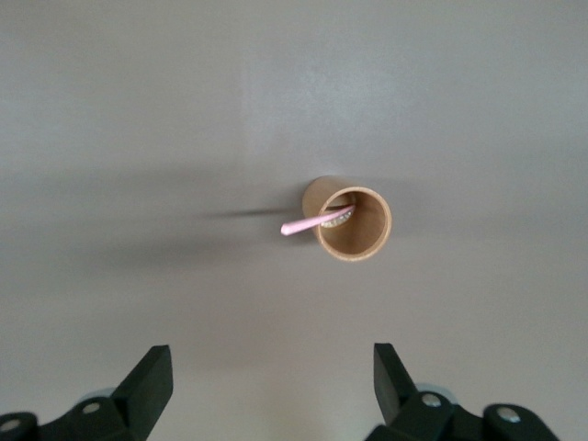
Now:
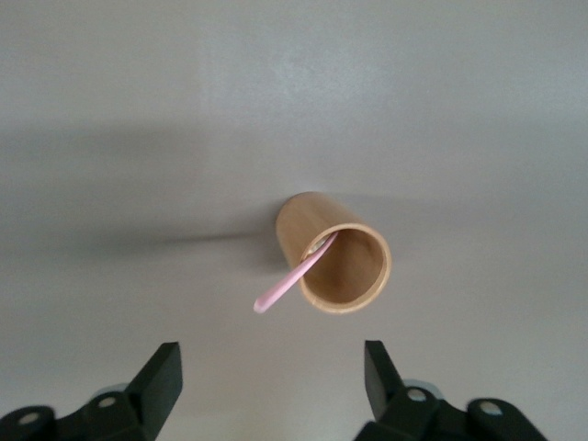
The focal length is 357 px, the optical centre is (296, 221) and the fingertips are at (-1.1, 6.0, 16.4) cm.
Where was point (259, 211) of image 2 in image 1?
[288, 191]
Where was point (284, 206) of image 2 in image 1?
[308, 186]
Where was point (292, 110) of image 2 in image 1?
[314, 108]
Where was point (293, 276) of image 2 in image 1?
[311, 219]
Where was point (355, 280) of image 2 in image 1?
[363, 237]
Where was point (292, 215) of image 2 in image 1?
[314, 190]
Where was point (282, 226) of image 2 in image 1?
[306, 200]
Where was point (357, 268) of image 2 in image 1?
[365, 228]
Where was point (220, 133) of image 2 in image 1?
[255, 128]
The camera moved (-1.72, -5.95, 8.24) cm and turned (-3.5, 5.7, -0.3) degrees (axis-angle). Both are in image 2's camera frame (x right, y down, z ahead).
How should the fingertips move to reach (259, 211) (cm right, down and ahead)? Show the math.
Match in image 1: (288, 191)
Lens distortion: small
With the camera's turn undone = (288, 191) rotated by (3.5, -5.7, 0.3) degrees = (252, 168)
Shift in y = 168 - 211 = -43 px
Pixels from centre = 168 - 221 = -53 px
Depth = (focal length × move down - pixels from centre × move ahead) / shift = (357 × (-5.95) - (-53) × 8.24) / (-43) = (-2124.15 - (-436.72)) / (-43) = -1687.43 / (-43) = 39.2 cm
Right of the camera = (x - centre x) × depth / focal length = (259 - 296) × 39.2 / 357 = -4.1 cm
Down from the camera = (y - centre y) × depth / focal length = (211 - 221) × 39.2 / 357 = -1.1 cm
From the fingertips = (right, down, depth) - fingertips = (-4.1, -1.1, 39.2) - (-1.1, 6.0, 16.4) = (-3.0, -7.1, 22.8) cm
Is that point where the fingertips would close? no
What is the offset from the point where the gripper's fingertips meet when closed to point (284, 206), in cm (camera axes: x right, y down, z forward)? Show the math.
Match in image 1: (308, 186)
Lens distortion: small
With the camera's turn undone = (308, 186) rotated by (3.5, -5.7, 0.3) degrees = (273, 164)
Shift in y = 164 - 206 = -42 px
Pixels from centre = 164 - 221 = -57 px
Depth = (focal length × move down - pixels from centre × move ahead) / shift = (357 × (-5.95) - (-57) × 8.24) / (-42) = (-2124.15 - (-469.68)) / (-42) = -1654.47 / (-42) = 39.4 cm
Right of the camera = (x - centre x) × depth / focal length = (284 - 296) × 39.4 / 357 = -1.3 cm
Down from the camera = (y - centre y) × depth / focal length = (206 - 221) × 39.4 / 357 = -1.7 cm
From the fingertips = (right, down, depth) - fingertips = (-1.3, -1.7, 39.4) - (-1.1, 6.0, 16.4) = (-0.2, -7.7, 23.0) cm
Is that point where the fingertips would close? no
